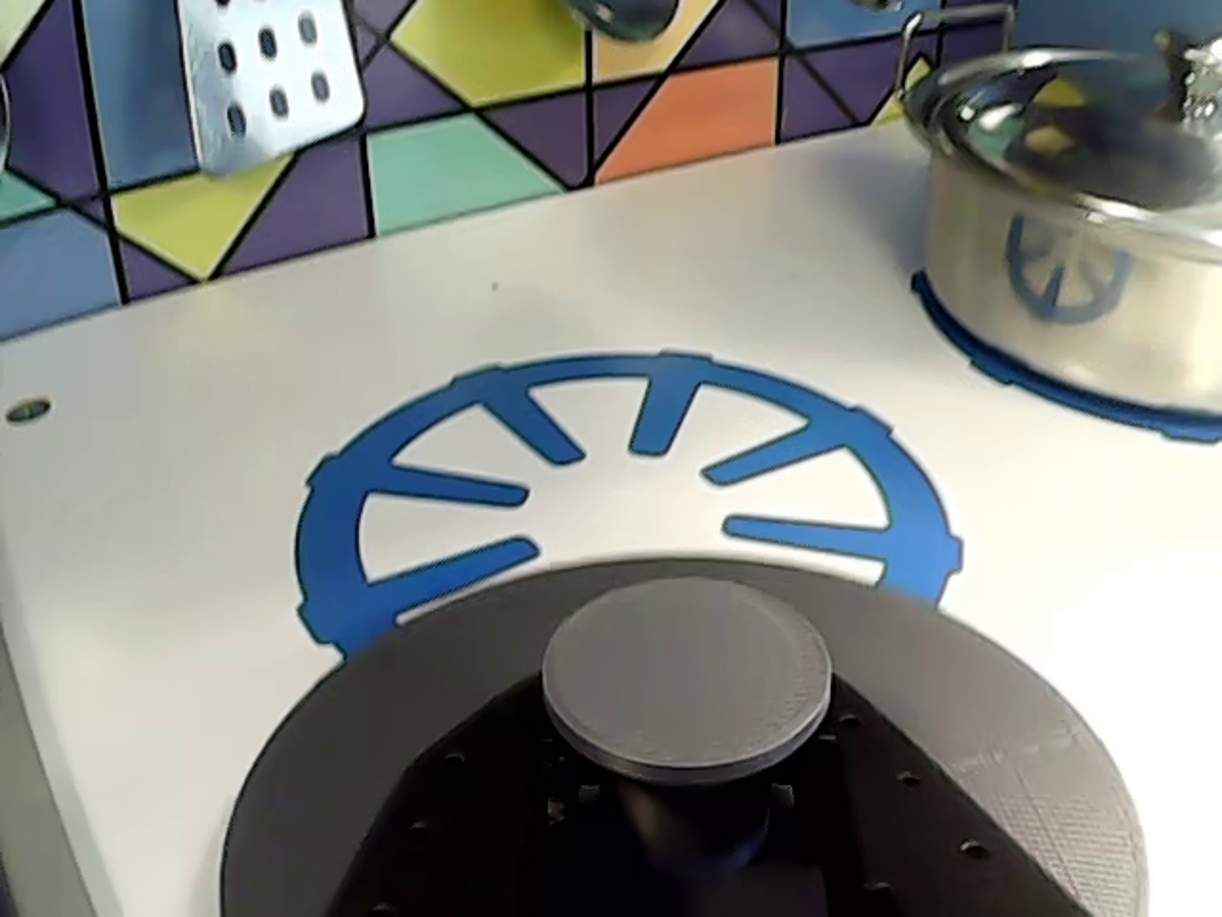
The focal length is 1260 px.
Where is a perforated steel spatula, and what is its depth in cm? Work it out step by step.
Location: (266, 75)
Edge pixels: (188, 89), (356, 67)
Size in the image = √((356 - 188)² + (89 - 67)²) = 169 px
Real size ≈ 3.1 cm
Depth = focal length × real size / size in the image = 1260 × 3.1 / 169 = 23.1 cm
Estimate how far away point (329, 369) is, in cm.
22.5
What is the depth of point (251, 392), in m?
0.218
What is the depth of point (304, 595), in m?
0.168
